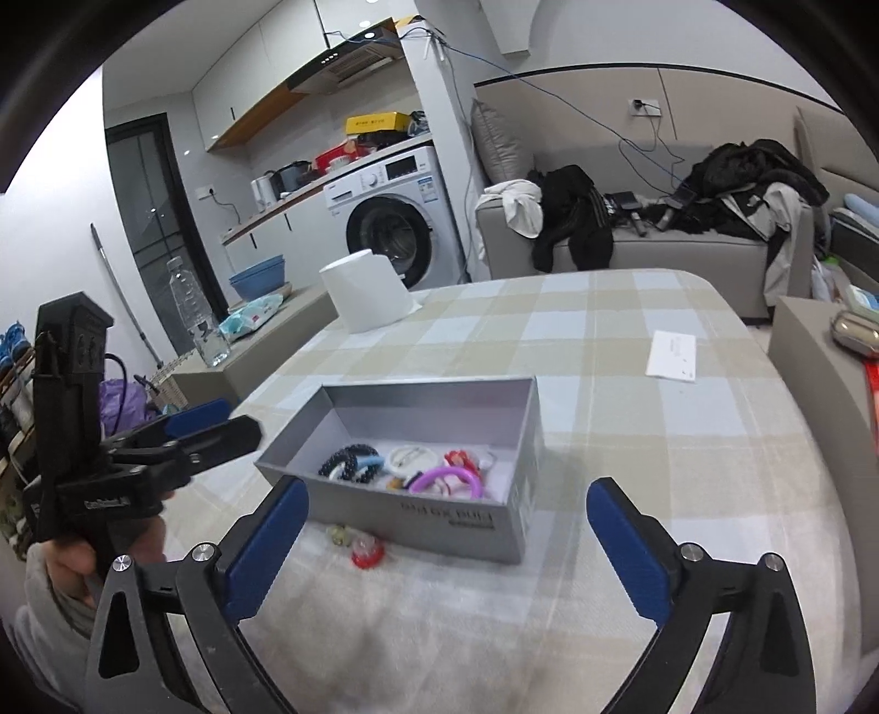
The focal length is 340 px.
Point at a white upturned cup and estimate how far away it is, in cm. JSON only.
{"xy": [366, 297], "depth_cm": 52.1}
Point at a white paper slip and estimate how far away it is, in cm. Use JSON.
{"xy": [672, 356], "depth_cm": 28.1}
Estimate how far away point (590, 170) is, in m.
1.300
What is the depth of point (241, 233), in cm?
184.7
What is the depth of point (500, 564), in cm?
17.4
